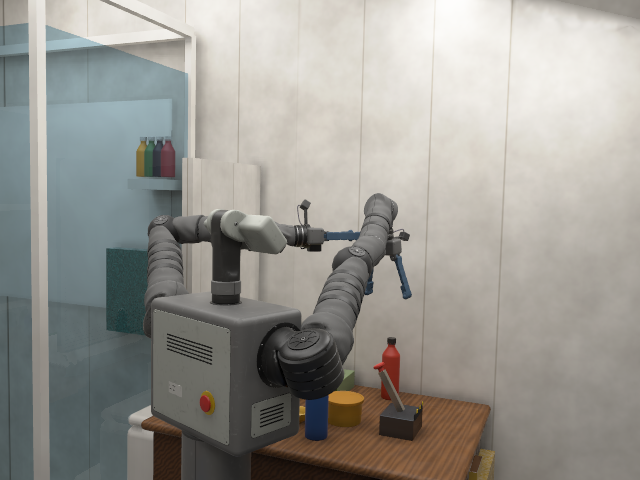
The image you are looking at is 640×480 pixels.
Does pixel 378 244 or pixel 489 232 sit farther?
pixel 489 232

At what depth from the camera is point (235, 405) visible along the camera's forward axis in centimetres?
113.5

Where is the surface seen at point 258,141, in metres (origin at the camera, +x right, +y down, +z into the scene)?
(-0.236, -0.378, 2.282)

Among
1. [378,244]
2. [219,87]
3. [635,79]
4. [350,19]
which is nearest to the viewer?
[378,244]

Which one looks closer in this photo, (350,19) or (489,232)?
(489,232)

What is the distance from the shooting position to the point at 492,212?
196.7 cm

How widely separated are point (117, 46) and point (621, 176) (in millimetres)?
2003

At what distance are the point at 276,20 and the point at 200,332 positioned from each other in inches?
56.66

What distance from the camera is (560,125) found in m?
1.874

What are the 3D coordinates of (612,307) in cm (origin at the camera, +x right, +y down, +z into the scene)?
(90.8, 20.9, 184.7)

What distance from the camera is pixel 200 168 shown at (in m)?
1.910

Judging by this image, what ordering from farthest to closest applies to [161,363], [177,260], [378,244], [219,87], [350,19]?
[219,87]
[350,19]
[177,260]
[378,244]
[161,363]

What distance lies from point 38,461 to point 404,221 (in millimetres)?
1364

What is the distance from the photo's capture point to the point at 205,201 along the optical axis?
194.5 cm

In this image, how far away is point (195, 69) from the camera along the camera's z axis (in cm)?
232.7

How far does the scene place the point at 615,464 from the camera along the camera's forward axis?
187.0 centimetres

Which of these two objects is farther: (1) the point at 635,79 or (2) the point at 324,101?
(2) the point at 324,101

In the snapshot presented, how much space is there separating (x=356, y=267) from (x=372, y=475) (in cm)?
55.9

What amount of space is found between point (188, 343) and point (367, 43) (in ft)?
4.359

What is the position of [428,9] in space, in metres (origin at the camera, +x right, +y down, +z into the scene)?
(0.366, -0.778, 2.009)

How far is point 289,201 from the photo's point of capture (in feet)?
7.371

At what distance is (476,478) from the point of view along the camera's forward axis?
1.728 m

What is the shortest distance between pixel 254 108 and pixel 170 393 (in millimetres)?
1303
